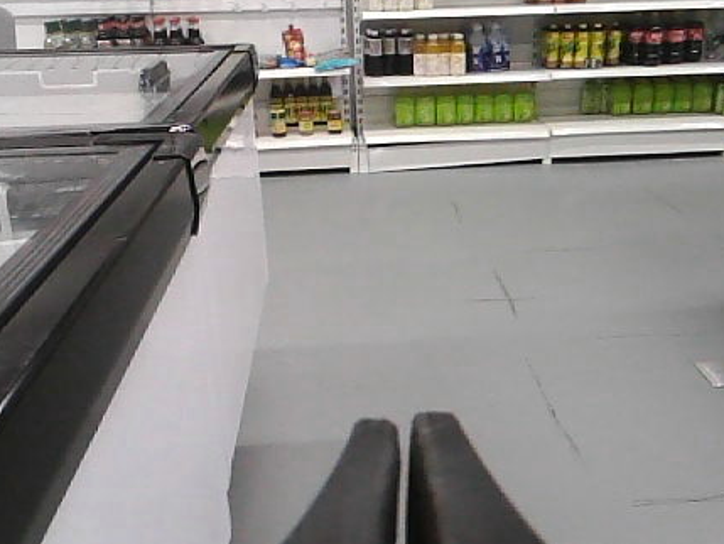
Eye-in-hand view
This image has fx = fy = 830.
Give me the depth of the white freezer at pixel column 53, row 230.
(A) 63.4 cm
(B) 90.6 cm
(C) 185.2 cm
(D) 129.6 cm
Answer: (A)
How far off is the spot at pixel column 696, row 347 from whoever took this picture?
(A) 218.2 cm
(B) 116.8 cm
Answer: (A)
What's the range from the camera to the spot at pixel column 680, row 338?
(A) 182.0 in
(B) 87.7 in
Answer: (B)
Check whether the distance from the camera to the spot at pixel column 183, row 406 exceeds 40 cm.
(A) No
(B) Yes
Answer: (B)
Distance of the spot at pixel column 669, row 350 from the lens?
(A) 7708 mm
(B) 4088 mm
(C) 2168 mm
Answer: (C)
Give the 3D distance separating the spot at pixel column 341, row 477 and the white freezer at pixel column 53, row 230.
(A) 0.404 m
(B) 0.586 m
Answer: (B)
